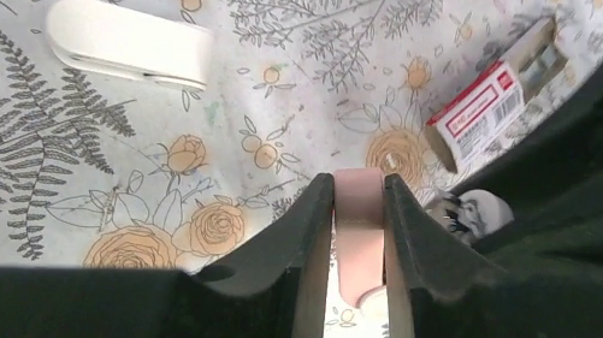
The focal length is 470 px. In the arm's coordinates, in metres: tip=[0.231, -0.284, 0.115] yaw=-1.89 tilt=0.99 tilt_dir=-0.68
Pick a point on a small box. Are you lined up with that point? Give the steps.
Small box: at (462, 130)
Where the gripper would land if lowered straight down: (355, 183)
Gap right in the picture ≈ 0.112 m
Gap up in the picture ≈ 0.018 m
Picture right, in the arm's axes = (cos(yaw), sin(yaw)) = (cos(-1.89), sin(-1.89)) = (-0.314, -0.949)
Picture up, in the arm's axes = (-sin(yaw), cos(yaw)) = (0.949, -0.314)
Move = gap right × picture right + gap up × picture up = 0.112 × (-0.314, -0.949) + 0.018 × (0.949, -0.314) = (-0.018, -0.112) m
Target = tip + move = (0.231, -0.284) + (-0.018, -0.112) = (0.213, -0.396) m
Distance to move = √((-0.018)² + (-0.112)²) = 0.113 m
Lined up (within 0.02 m)? 0.113 ≥ 0.02, so no
